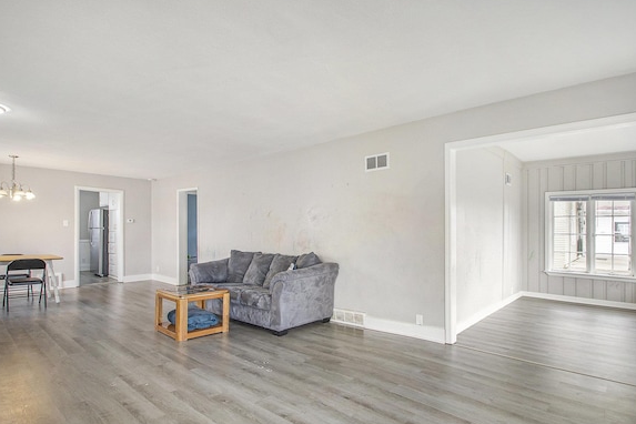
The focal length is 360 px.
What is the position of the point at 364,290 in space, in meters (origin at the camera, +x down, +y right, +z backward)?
(1.02, 0.61, -4.65)

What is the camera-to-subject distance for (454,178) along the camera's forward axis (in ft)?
13.2

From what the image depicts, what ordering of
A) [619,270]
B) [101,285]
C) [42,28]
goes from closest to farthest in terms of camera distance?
[42,28] < [619,270] < [101,285]

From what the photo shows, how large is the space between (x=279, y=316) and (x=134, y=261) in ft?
20.1

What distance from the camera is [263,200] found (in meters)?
6.14

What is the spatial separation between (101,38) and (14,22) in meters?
0.45

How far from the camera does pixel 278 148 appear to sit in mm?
5660

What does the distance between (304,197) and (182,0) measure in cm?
358

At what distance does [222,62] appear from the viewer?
2835 millimetres

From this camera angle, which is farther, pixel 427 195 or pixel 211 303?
pixel 211 303

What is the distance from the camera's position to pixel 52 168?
767cm

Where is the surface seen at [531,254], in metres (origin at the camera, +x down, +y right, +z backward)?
(0.82, 4.08, -6.71)

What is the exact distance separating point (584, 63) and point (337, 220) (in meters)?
3.16

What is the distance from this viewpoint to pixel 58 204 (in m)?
7.85

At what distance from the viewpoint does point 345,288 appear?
485 centimetres

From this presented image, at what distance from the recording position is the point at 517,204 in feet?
22.1

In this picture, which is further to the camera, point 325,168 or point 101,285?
point 101,285

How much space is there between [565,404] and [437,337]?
150 cm

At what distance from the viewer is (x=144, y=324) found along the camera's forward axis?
4.81 m

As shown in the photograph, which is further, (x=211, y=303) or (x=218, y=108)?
(x=211, y=303)

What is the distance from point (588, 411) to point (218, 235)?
6.10 meters

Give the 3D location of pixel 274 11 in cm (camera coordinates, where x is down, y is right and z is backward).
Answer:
(-118, -25, -216)

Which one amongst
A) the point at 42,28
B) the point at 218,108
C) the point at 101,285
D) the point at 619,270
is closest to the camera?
the point at 42,28
